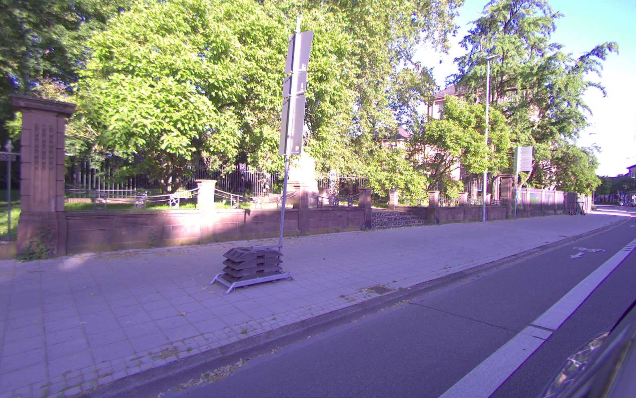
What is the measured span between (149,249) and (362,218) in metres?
7.07

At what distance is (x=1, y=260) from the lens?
553 centimetres

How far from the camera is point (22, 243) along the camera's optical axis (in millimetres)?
5650

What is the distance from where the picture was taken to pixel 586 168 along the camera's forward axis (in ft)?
102

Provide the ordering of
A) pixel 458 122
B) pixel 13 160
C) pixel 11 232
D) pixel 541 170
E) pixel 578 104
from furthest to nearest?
1. pixel 541 170
2. pixel 578 104
3. pixel 458 122
4. pixel 11 232
5. pixel 13 160

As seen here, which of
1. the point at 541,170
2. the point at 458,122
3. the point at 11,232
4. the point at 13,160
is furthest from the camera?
the point at 541,170

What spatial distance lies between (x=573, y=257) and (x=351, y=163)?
26712 mm

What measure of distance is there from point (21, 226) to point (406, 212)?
13.5 metres

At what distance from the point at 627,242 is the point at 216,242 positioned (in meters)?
13.7

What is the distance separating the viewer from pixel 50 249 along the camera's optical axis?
232 inches

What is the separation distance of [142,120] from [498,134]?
64.4 ft

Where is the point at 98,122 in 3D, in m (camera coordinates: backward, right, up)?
(-6.06, -3.96, 1.29)

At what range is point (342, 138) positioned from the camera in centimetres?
3479

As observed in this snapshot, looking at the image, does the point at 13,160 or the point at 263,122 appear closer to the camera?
the point at 13,160

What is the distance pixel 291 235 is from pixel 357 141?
3147 cm

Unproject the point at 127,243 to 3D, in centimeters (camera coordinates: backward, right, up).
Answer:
(-683, -388, -97)

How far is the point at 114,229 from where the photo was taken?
6648 mm

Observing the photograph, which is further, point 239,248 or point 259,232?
point 259,232

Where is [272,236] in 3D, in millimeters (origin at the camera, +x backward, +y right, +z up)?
(-9182, -1150, -1105)

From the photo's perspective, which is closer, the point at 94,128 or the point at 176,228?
the point at 94,128

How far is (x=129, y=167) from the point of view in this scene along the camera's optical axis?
977cm

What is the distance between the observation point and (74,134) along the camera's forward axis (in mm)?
10063

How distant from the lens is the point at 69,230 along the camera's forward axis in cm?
618
